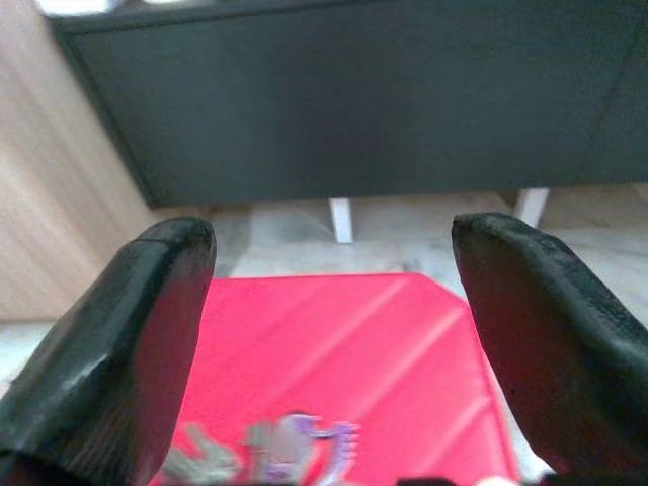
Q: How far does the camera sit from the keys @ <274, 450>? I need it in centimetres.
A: ~23.0 cm
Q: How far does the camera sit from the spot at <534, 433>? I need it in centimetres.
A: ~7.0 cm
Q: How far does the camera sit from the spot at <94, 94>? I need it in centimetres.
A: ~62.6 cm
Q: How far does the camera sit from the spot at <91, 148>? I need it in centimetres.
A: ~64.0 cm
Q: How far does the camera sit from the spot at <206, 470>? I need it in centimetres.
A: ~22.6 cm
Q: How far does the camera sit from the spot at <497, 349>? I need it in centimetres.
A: ~8.1 cm
